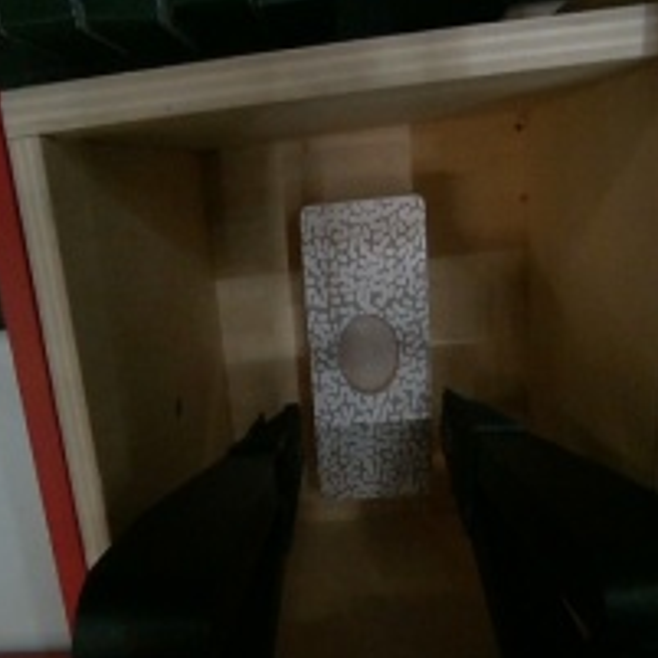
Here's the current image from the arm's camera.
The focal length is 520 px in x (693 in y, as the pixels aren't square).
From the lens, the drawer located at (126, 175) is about 11.8 centimeters away.
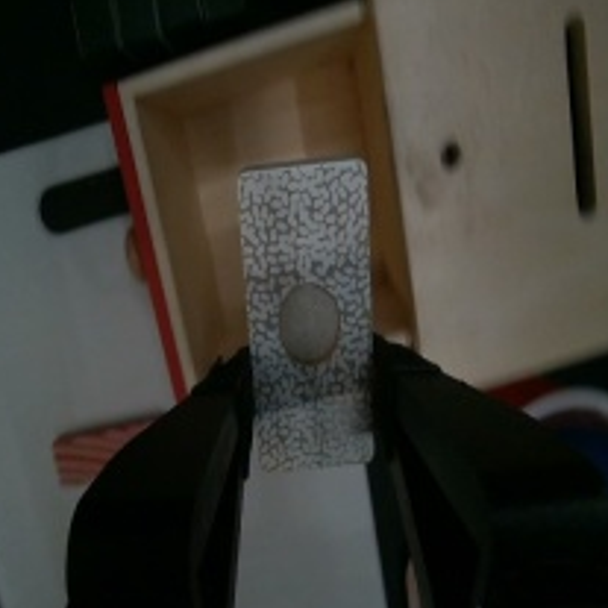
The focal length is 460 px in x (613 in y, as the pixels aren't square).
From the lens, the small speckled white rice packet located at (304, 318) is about 13.2 centimeters away.
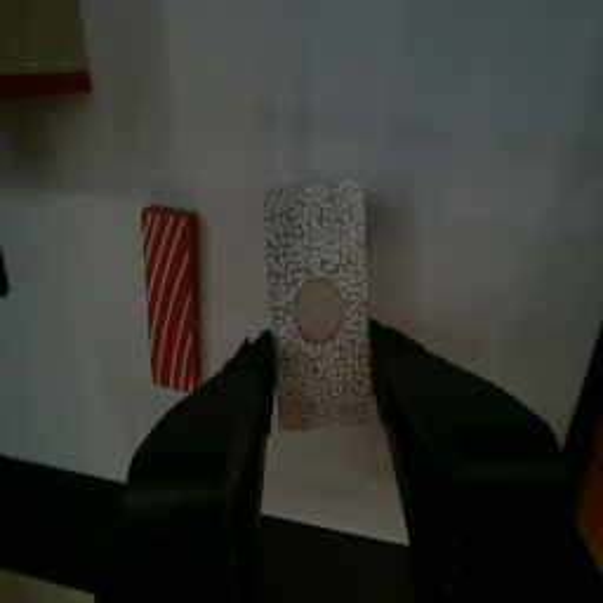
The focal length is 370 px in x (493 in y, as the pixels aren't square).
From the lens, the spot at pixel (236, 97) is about 17.3 centimeters away.
